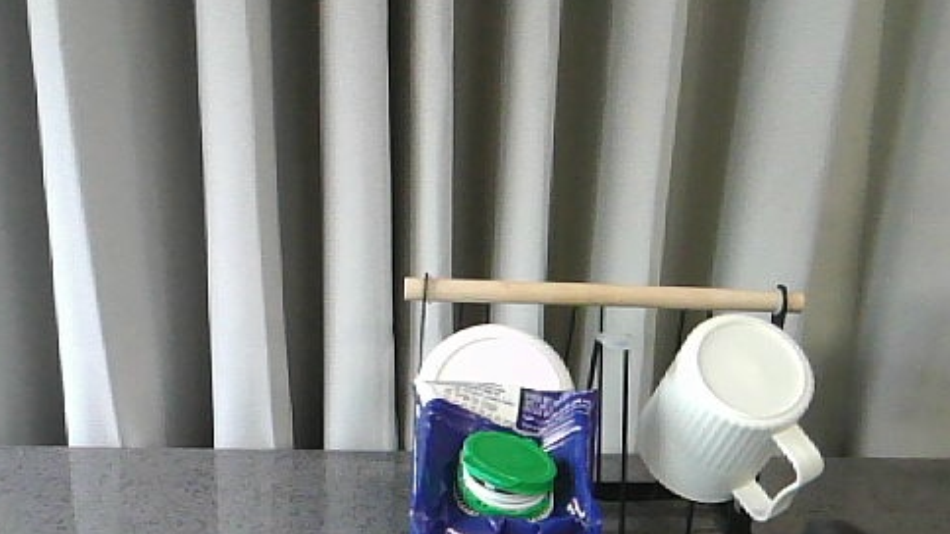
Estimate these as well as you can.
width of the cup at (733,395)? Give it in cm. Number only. 9.8
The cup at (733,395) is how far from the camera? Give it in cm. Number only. 53.0
